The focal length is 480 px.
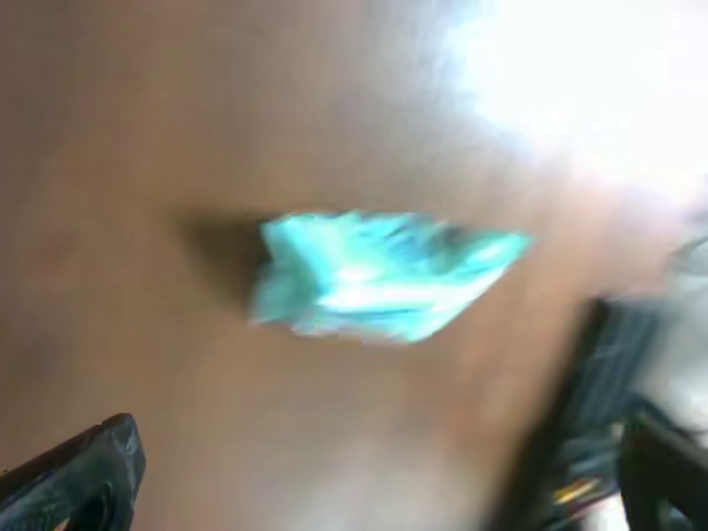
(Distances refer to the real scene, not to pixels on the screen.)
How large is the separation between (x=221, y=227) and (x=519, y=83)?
0.563ft

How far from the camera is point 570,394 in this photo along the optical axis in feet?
1.149

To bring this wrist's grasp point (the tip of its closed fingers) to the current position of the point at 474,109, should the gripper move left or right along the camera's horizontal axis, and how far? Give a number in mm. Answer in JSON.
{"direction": "right", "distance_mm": 58}

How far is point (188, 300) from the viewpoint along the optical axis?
0.232 meters

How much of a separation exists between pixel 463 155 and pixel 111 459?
0.712 ft

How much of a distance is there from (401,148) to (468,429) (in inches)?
8.01

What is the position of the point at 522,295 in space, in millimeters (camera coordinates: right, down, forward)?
(109, 20, 304)

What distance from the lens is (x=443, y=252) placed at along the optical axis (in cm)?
22.5

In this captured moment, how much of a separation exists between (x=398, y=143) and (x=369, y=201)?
3.2cm

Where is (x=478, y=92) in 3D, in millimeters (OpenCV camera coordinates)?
(65, -90, 244)

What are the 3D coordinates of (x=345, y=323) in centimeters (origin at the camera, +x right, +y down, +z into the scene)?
(-0.3, 2.6, 21.6)

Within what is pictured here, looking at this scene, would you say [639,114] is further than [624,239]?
No

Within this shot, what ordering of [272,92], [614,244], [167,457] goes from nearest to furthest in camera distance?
[272,92] → [167,457] → [614,244]

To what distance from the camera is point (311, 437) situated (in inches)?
11.24

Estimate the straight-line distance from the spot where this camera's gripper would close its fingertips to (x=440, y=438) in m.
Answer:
0.249

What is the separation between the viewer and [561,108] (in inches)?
10.40

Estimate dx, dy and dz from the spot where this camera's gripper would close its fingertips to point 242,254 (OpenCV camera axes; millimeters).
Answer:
(-58, -40, 139)

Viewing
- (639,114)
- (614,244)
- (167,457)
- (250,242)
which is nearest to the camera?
(250,242)

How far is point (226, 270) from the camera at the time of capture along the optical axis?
9.18 inches

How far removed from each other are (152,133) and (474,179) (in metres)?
0.161

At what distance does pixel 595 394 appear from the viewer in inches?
13.27

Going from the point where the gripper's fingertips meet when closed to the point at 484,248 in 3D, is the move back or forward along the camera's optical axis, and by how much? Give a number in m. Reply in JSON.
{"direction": "forward", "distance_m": 0.126}

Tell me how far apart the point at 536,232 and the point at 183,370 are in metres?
0.215

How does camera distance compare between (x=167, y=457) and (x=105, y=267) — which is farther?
(x=167, y=457)

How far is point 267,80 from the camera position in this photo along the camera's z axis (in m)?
0.210

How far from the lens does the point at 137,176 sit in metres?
0.207

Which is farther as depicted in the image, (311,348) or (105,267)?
(311,348)
